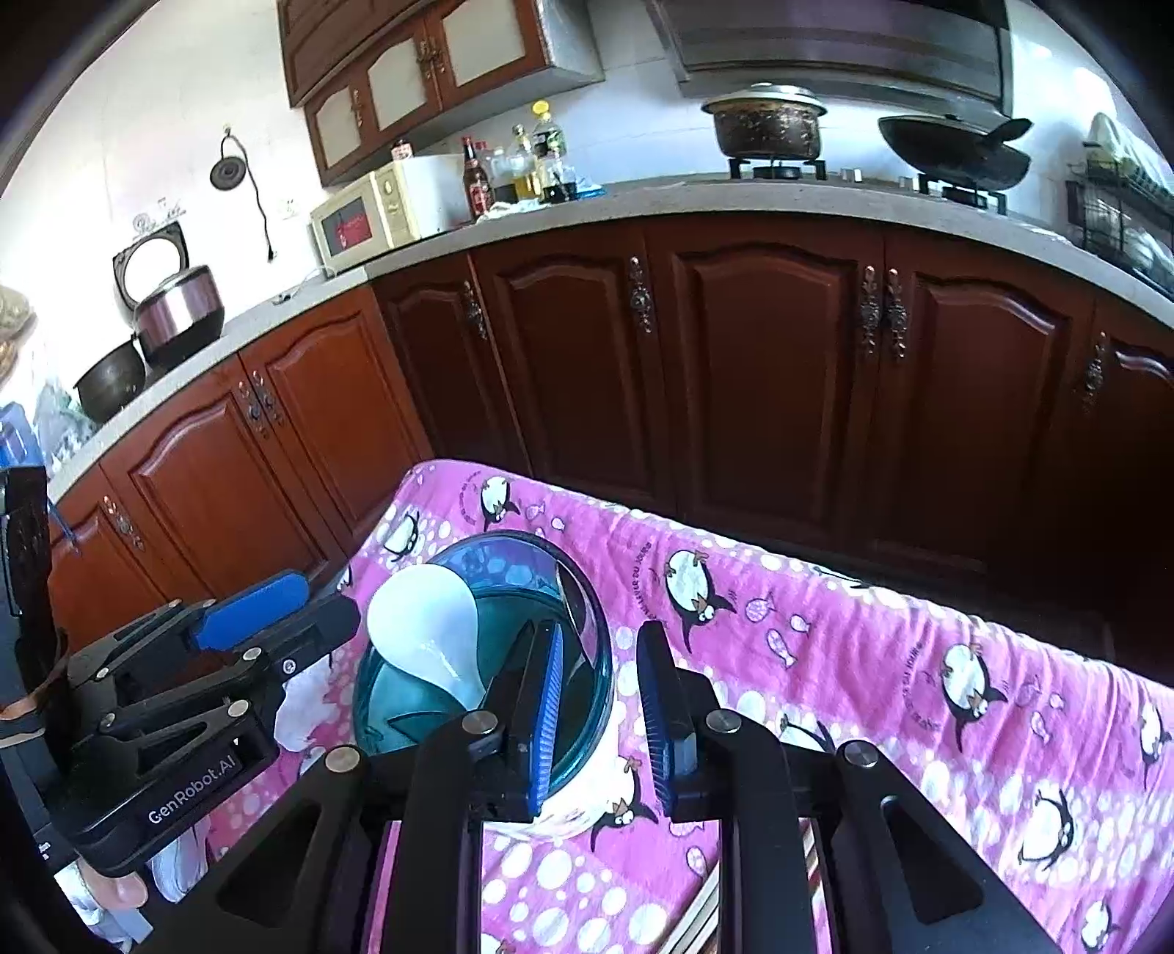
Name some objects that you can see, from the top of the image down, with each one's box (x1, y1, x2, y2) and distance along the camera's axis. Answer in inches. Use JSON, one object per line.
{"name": "cooking oil bottle", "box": [508, 124, 542, 200], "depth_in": 35.4}
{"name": "microwave oven", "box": [310, 154, 470, 272], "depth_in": 39.4}
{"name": "teal glass bowl", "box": [352, 531, 614, 794], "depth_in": 8.3}
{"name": "white spoon", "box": [366, 564, 486, 710], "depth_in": 8.0}

